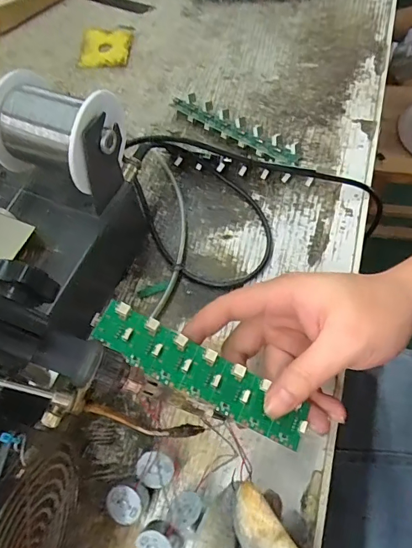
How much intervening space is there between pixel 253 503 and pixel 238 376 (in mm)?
68

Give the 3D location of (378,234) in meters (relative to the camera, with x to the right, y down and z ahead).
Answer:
(0.420, -0.096, 1.040)

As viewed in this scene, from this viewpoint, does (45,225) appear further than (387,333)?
Yes

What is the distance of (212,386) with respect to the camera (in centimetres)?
25.4

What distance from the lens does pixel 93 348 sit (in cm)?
19.8

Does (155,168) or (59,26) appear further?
(59,26)

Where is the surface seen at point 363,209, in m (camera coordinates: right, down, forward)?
(0.137, -0.057, 0.372)

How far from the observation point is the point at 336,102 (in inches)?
16.81

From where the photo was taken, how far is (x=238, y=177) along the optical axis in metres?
0.389

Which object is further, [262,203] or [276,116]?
[276,116]

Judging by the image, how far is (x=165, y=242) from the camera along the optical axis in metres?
0.370

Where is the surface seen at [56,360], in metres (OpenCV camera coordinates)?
(-0.067, 0.039, 0.191)

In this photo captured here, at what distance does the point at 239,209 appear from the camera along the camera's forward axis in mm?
379

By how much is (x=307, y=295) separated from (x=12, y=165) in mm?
213

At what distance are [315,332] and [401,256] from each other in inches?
34.85

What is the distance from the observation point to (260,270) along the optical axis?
351 mm

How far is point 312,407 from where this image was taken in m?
0.266

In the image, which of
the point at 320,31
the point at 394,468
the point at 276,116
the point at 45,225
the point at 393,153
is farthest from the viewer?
the point at 393,153

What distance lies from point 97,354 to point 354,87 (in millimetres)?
380

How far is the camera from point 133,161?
0.338m

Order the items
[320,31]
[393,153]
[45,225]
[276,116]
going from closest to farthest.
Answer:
[45,225], [276,116], [320,31], [393,153]

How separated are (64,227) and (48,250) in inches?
0.82

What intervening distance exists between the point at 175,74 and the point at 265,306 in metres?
0.311
